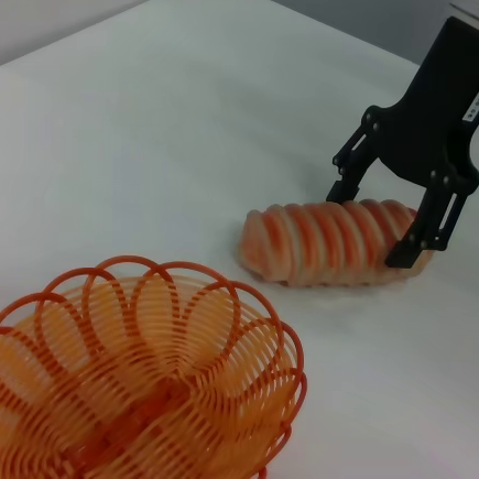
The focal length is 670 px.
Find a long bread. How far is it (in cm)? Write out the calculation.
Position in the image: (322, 242)
Opposite edges: (238, 250), (396, 241)
Span in pixels = √((396 − 238)² + (250 − 241)²) = 158 px
Actual span ≈ 9.9 cm
Distance = focal length × actual span / span in pixels = 670 × 9.9 / 158 = 42.0 cm
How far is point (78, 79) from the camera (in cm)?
55.0
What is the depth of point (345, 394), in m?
0.37
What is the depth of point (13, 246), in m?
0.39
